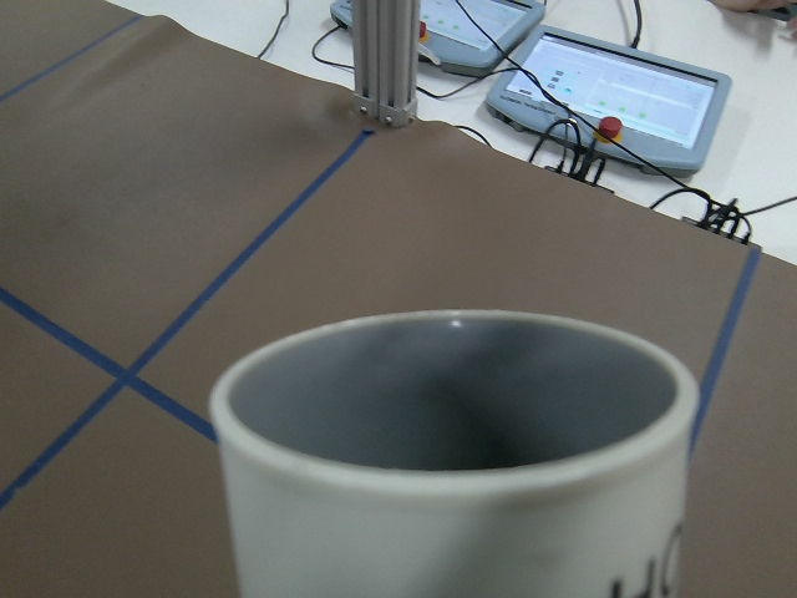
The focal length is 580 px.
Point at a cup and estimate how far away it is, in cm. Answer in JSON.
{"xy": [468, 454], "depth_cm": 14.5}
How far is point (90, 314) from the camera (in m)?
0.487
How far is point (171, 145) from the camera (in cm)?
61.9
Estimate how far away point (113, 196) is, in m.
0.572
